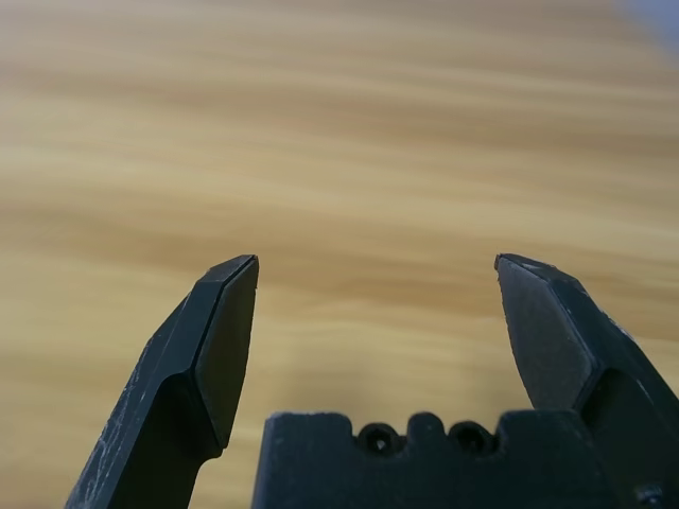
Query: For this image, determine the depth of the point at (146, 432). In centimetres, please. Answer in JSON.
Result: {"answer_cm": 6.9}
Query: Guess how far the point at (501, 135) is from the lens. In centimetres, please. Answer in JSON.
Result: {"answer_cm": 35.7}
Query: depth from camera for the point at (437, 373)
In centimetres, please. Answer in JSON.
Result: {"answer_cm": 19.4}
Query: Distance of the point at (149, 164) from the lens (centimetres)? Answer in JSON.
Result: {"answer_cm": 29.8}
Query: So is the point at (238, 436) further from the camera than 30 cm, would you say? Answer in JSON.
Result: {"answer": false}
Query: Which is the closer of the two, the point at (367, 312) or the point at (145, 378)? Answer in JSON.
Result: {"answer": "point at (145, 378)"}
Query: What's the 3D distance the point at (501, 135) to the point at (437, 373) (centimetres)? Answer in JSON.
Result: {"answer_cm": 24.6}
